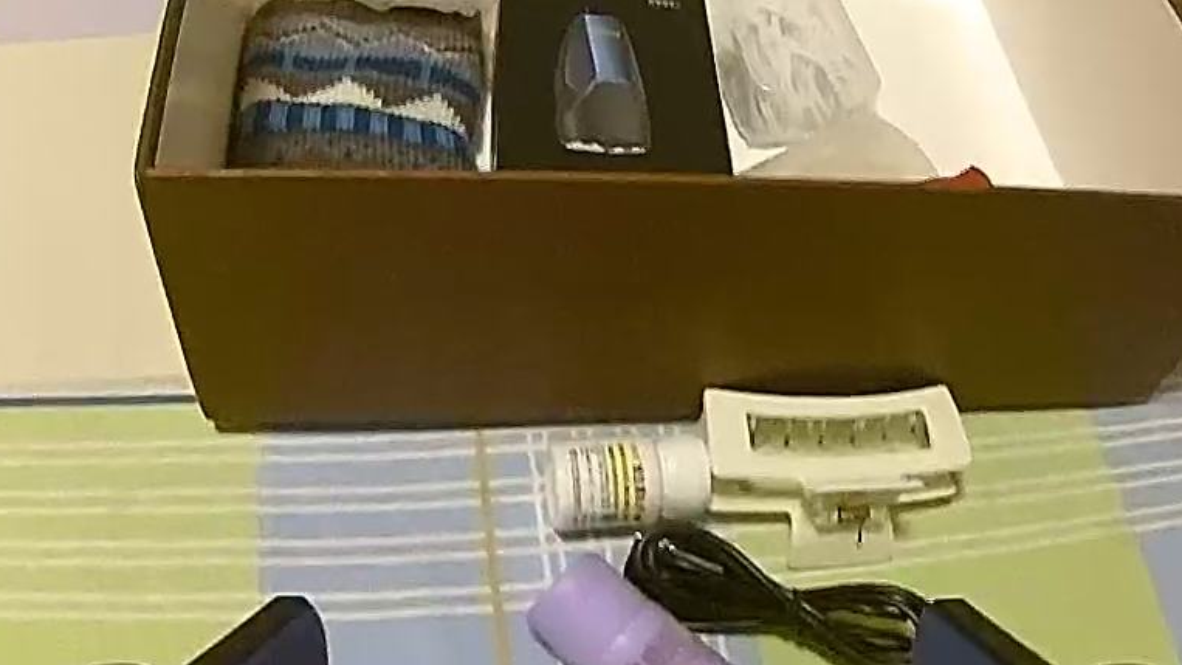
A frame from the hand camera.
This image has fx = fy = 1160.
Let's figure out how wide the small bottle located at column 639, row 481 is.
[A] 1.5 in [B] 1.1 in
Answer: B
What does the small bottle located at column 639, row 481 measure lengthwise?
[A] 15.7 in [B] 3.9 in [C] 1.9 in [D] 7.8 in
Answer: C
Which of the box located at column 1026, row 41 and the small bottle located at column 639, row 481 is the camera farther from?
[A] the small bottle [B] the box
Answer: B
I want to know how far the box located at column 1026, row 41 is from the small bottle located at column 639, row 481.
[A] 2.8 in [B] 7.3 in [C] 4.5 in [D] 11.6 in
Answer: D
